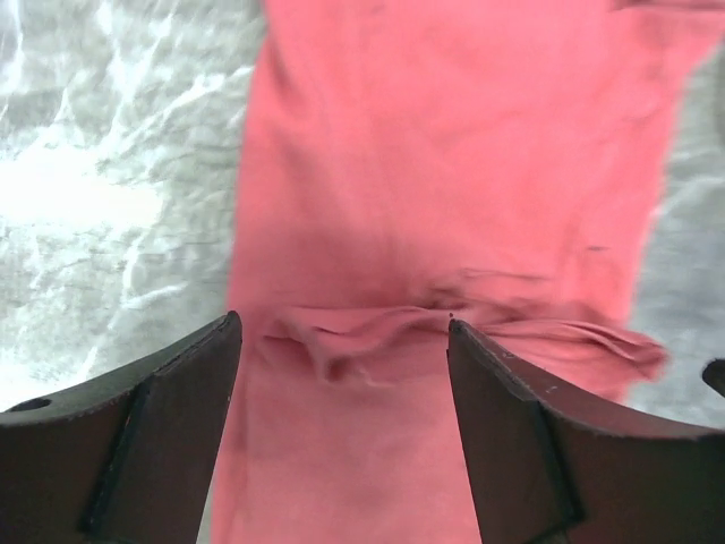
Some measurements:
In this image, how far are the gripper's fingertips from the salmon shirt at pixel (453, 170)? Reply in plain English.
The straight-line distance between the gripper tips and the salmon shirt at pixel (453, 170) is 5.8 in.
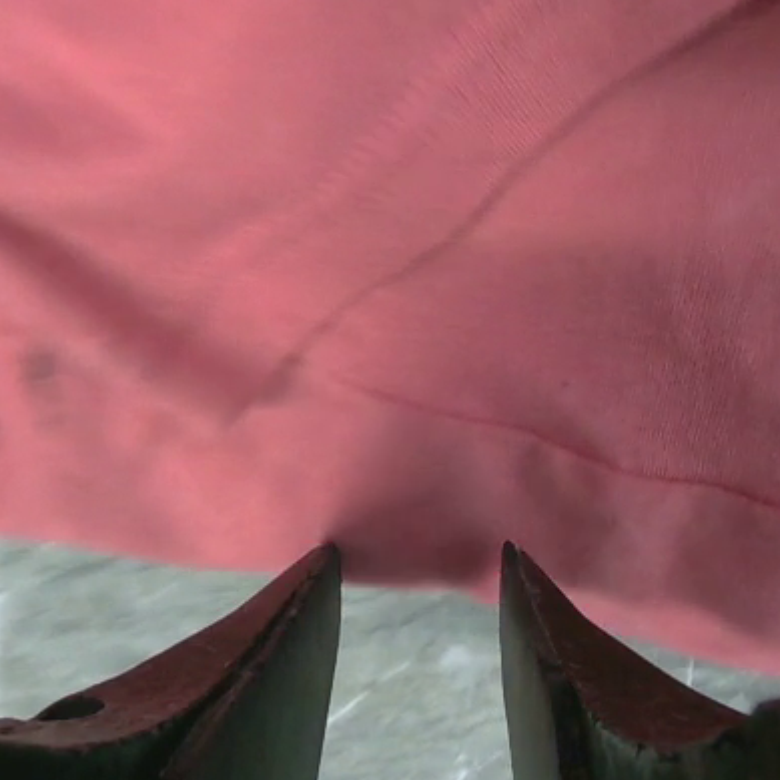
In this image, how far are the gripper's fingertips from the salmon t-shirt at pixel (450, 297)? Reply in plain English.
The straight-line distance between the gripper tips and the salmon t-shirt at pixel (450, 297) is 2.0 in.
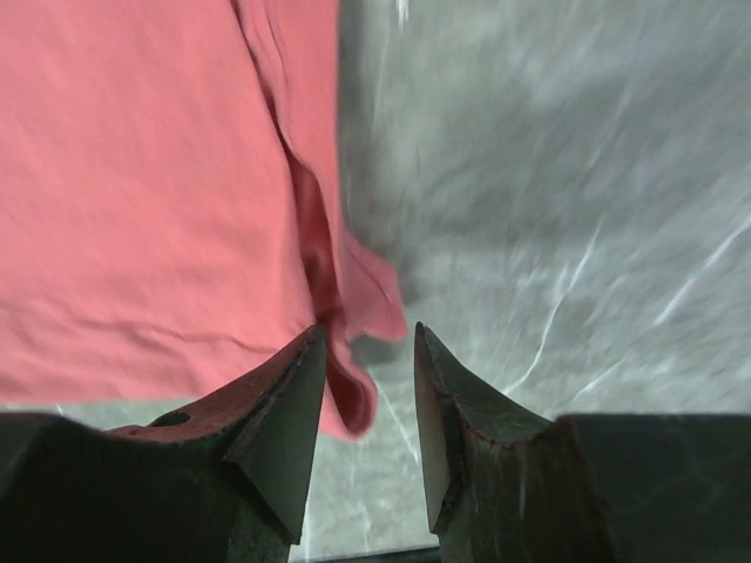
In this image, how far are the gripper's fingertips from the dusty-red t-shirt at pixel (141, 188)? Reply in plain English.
The straight-line distance between the gripper tips and the dusty-red t-shirt at pixel (141, 188) is 3.9 in.
